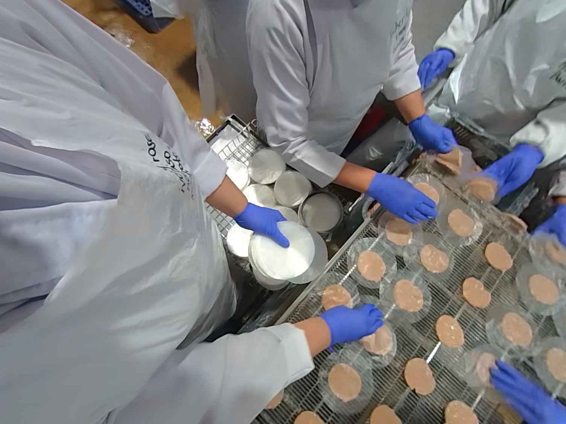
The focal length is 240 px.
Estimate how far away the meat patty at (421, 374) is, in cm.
54.4
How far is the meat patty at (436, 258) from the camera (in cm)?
61.1
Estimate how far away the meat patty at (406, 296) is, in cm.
59.0
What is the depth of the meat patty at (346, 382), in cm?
53.0
